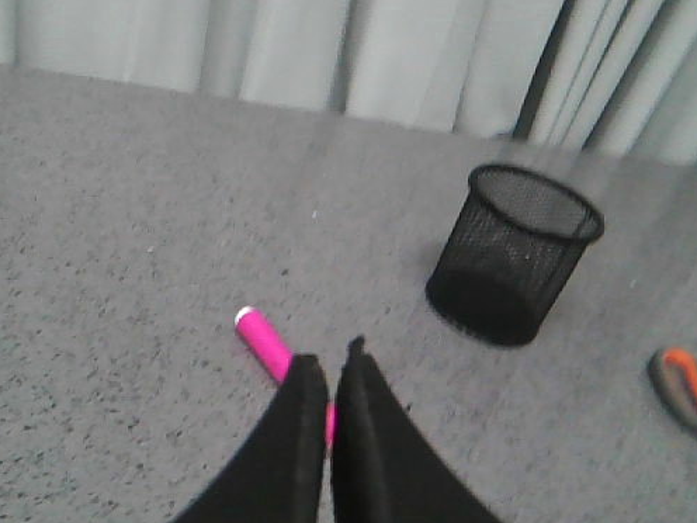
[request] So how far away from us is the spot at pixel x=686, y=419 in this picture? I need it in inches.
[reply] around 17.8 inches
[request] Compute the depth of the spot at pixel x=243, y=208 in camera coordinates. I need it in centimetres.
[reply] around 49.8 centimetres
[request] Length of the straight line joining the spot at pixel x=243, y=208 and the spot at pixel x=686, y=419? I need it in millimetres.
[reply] around 322 millimetres
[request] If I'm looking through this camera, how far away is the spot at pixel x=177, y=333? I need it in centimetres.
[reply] around 38.3 centimetres
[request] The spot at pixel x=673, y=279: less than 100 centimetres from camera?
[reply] yes
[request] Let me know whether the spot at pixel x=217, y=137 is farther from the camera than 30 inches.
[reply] no
